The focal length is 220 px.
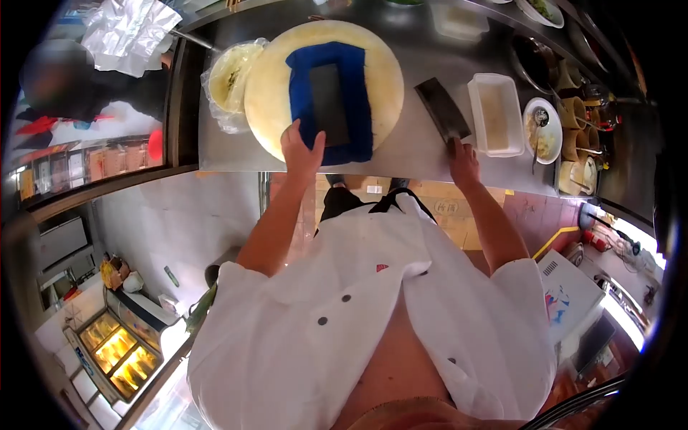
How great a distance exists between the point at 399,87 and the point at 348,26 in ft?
0.81

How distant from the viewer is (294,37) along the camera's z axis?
1.698ft

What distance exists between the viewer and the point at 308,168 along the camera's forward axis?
1.574ft

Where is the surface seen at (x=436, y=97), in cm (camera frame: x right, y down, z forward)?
(30.8, -33.4, 57.1)

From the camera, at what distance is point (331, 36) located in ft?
1.66

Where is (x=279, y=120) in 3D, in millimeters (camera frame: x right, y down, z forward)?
(-165, -242, 585)

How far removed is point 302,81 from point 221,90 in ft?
1.01

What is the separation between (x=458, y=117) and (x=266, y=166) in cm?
65.6

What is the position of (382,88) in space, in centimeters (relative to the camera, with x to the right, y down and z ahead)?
(12.3, -31.2, 52.2)

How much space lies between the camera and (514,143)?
56.6 cm

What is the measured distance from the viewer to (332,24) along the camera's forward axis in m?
0.50

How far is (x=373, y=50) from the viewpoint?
494mm

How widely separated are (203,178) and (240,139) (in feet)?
3.64

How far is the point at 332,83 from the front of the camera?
20.05 inches

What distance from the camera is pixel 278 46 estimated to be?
0.53 meters

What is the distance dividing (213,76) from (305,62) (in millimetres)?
319

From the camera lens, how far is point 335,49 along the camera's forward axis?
19.61 inches
